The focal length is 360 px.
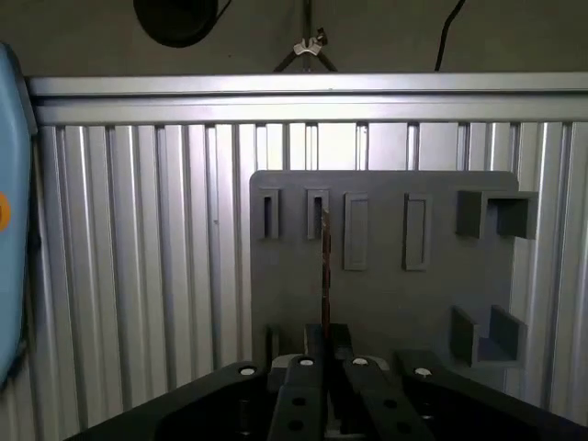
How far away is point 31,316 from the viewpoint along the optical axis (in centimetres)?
30.0

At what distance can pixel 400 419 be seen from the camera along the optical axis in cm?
8.3

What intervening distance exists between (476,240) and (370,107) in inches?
5.19

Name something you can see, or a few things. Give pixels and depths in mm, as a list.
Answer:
- slotted gray holder plate (386,294): 286 mm

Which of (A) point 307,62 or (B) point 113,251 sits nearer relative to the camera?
(B) point 113,251

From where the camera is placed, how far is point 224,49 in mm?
1051

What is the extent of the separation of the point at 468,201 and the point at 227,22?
40.10 inches

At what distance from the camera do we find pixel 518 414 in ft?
0.288

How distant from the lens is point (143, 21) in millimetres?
1027

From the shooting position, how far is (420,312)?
0.288 meters

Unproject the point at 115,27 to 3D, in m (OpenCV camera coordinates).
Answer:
(-0.526, -0.578, 1.053)

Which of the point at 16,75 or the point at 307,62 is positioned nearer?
the point at 16,75

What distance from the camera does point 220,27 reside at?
3.426 feet

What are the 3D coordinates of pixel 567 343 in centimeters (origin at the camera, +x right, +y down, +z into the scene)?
(22.5, 9.8, 29.7)

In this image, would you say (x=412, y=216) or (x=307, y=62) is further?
(x=307, y=62)

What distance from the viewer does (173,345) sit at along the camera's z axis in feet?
0.994

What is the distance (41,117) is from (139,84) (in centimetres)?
8.2

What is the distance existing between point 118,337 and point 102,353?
0.81 inches
